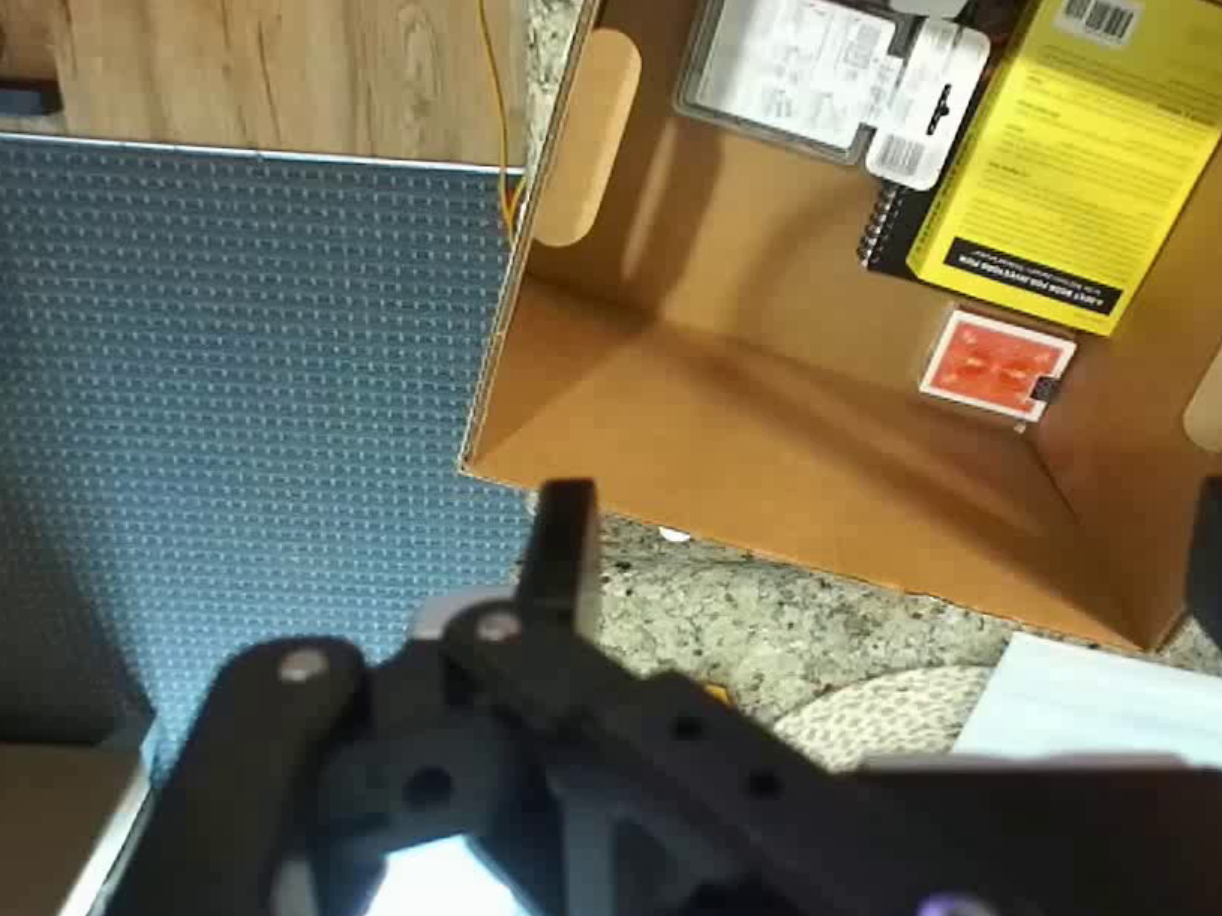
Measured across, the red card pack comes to 6 cm.
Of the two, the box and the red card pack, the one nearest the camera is the box.
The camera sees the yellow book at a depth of 67 cm.
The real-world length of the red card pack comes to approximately 9 cm.
